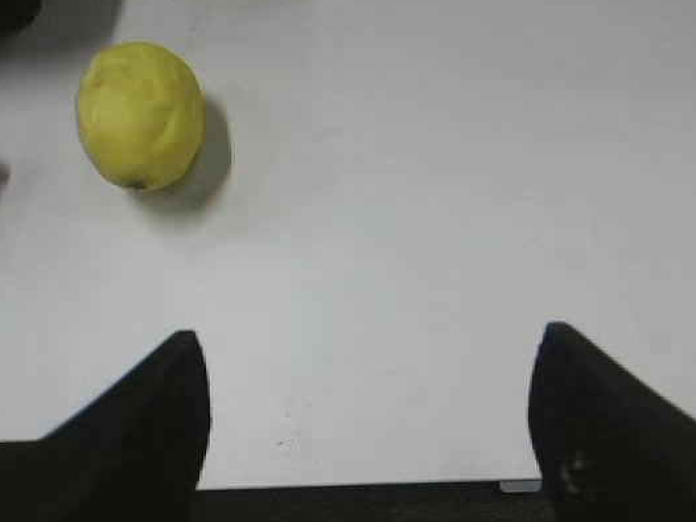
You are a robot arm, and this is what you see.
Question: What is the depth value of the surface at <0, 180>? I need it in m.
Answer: Its depth is about 0.412 metres.

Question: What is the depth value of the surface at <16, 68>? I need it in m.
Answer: Its depth is about 0.445 metres.

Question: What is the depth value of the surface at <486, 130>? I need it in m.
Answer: Its depth is about 0.369 metres.

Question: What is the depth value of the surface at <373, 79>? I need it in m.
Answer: Its depth is about 0.395 metres.

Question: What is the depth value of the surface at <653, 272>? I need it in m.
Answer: Its depth is about 0.321 metres.

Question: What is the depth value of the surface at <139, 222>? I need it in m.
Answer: Its depth is about 0.386 metres.

